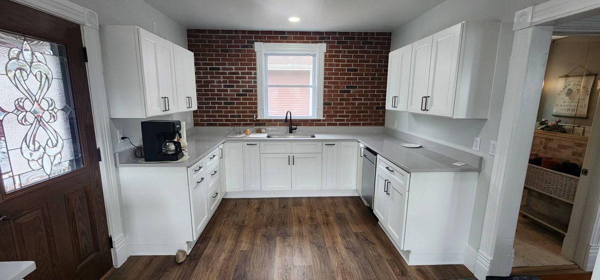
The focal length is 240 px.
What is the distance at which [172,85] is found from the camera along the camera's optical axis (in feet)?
8.28

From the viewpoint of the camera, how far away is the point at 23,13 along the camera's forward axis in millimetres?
1397

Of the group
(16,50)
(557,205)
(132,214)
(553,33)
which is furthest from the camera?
(557,205)

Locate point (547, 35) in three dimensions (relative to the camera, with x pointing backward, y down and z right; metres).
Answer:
(-1.60, -0.70, 1.66)

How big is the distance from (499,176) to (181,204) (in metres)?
2.66

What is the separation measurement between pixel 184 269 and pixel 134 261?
0.52 meters

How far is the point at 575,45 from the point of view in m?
2.85

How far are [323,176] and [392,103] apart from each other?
4.56ft

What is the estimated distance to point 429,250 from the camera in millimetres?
2193

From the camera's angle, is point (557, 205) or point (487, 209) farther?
point (557, 205)

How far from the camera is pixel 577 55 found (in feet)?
9.29

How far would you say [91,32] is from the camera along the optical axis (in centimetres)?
183

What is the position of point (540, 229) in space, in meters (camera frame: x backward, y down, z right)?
(-2.76, 1.04, 2.78)

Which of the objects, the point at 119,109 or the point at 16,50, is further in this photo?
the point at 119,109

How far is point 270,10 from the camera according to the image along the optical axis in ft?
9.02

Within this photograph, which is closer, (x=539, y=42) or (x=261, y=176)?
(x=539, y=42)

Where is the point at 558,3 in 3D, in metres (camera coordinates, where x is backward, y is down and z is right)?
(-1.44, -0.82, 1.55)

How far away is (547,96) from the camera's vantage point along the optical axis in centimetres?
318

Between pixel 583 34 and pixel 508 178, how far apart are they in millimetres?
1224

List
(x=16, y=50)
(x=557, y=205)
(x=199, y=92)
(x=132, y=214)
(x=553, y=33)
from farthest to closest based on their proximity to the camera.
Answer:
(x=199, y=92)
(x=557, y=205)
(x=132, y=214)
(x=553, y=33)
(x=16, y=50)

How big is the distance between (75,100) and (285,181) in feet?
8.05

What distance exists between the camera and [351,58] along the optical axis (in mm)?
3740

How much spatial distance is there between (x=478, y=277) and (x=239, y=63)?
3750 mm
